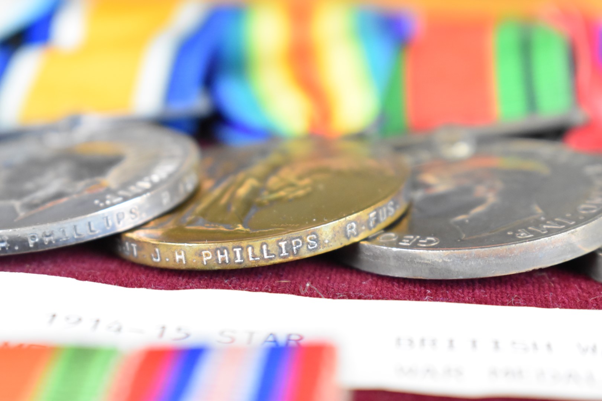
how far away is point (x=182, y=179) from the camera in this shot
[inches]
Depth: 4.6 inches.
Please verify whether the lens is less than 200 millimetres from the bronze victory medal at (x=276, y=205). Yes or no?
yes
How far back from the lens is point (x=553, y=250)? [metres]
Around 0.103 metres.
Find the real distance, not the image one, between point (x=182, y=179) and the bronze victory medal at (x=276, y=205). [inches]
My estimate is 0.5 inches.
